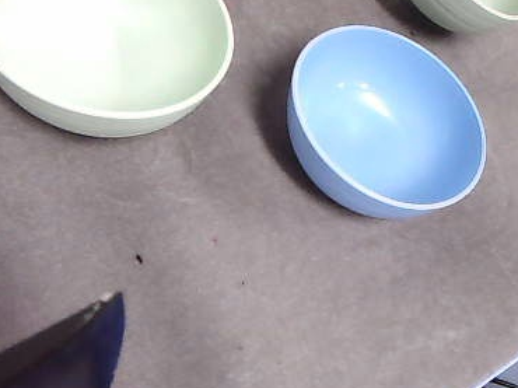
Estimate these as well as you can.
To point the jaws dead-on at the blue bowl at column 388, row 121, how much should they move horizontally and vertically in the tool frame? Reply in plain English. Shift 0.034 m right and 0.045 m down.
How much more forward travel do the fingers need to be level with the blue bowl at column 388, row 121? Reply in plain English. Roughly 0.326 m.
